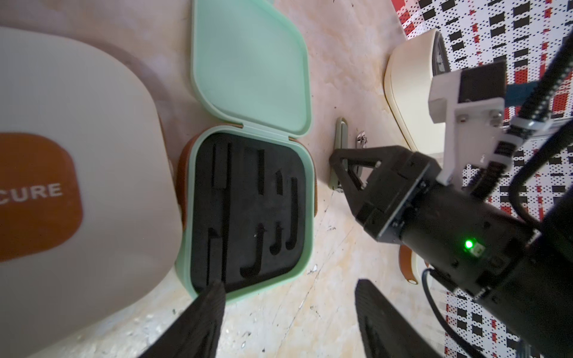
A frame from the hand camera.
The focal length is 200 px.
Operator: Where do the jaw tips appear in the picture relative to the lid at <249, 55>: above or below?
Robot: below
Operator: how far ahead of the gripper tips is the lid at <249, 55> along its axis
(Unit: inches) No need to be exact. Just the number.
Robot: 5
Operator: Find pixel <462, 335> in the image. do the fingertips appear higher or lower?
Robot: higher
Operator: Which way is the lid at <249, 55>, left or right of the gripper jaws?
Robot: left
